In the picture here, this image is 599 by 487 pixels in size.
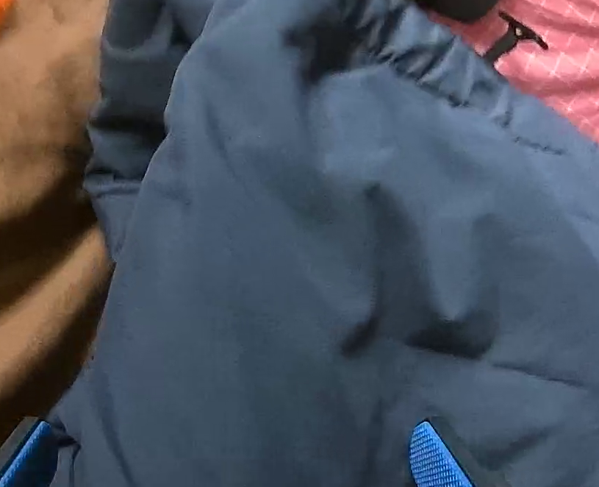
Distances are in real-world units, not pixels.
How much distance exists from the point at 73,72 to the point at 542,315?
0.665 feet

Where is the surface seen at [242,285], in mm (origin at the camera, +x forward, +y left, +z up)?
(101, 13, -10)

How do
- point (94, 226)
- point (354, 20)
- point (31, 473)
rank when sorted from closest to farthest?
point (31, 473) < point (354, 20) < point (94, 226)

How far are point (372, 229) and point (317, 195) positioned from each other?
0.016 m

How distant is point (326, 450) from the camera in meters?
0.097

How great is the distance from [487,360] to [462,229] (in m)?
0.037

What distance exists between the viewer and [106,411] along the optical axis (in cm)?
10.0

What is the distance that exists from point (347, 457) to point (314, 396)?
0.72 inches

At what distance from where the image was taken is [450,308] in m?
0.112

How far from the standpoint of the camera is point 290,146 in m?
0.107

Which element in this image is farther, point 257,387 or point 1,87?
point 1,87

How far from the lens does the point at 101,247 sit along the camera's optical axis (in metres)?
0.160

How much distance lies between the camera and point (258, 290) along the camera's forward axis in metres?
0.101

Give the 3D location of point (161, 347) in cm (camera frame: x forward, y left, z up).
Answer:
(10.0, 3.2, -2.4)

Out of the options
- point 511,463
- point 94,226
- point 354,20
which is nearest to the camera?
point 511,463

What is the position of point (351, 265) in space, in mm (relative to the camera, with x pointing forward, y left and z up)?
(106, -12, -5)

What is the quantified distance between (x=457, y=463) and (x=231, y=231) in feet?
0.243

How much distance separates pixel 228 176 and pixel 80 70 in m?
0.120

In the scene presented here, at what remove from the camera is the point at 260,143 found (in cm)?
10.6

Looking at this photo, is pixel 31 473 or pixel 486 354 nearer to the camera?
pixel 31 473

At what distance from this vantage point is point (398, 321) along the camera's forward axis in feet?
0.362

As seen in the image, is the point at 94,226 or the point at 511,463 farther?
the point at 94,226

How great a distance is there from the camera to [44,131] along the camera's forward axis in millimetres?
155
